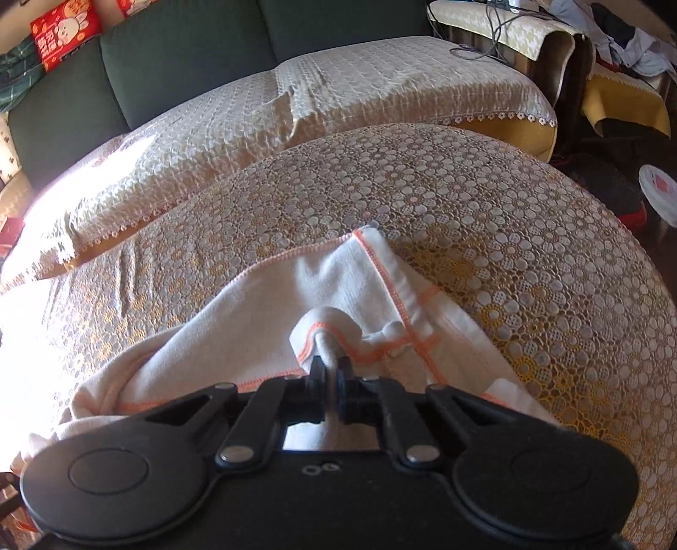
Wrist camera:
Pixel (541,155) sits 694 mm from the camera.
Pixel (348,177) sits 324 mm from the camera.
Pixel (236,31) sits 799 mm from the camera.
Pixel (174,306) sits 270 mm from the camera.
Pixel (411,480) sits 50 mm from the camera.
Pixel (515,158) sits 300 mm from the camera.
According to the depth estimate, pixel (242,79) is 888 mm from the camera.
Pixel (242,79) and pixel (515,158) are 982 mm apart.
